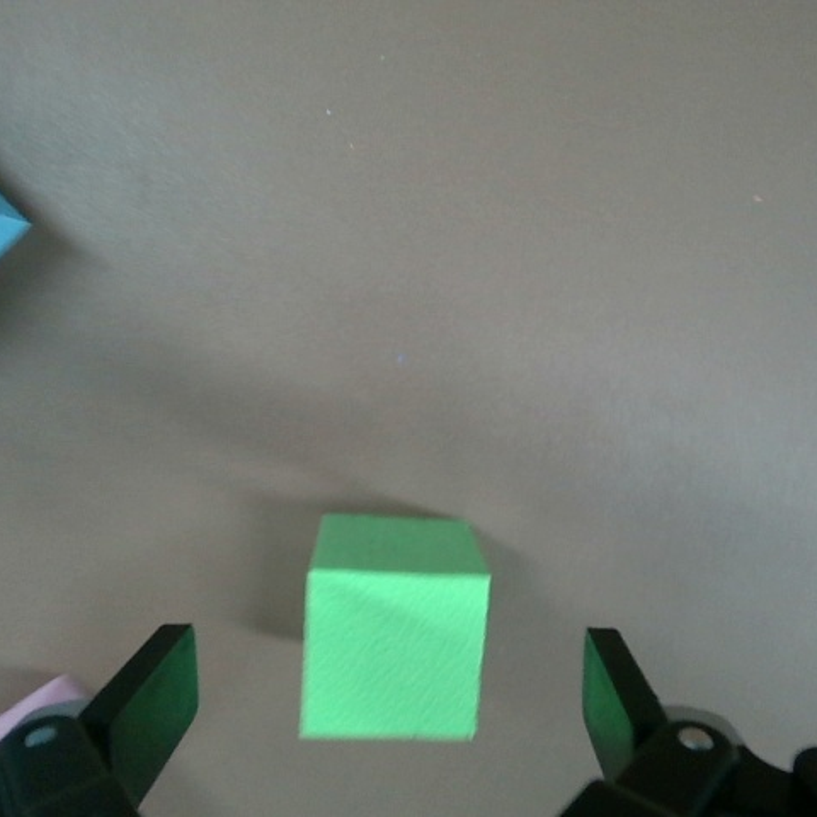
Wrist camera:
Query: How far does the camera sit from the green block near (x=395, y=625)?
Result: The camera is 218 millimeters from the green block near (x=395, y=625).
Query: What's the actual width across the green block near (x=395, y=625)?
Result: Something like 60 millimeters.
